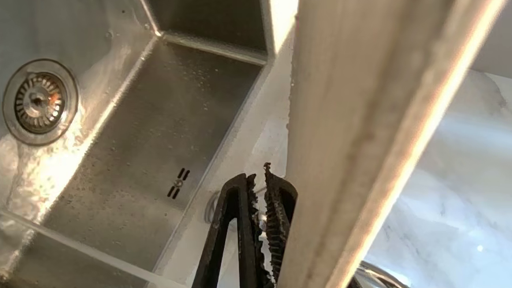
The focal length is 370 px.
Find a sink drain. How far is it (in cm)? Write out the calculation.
Pixel: (41, 96)
Endpoints: (40, 59), (40, 144)
Size in pixels = 144 - 59 = 85 px
True size: about 11.1 cm
Distance = focal length * true size / size in pixels = 370 * 11.1 / 85 = 48.3 cm
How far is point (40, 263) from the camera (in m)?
0.537
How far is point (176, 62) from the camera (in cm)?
62.0
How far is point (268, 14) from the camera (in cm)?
52.2
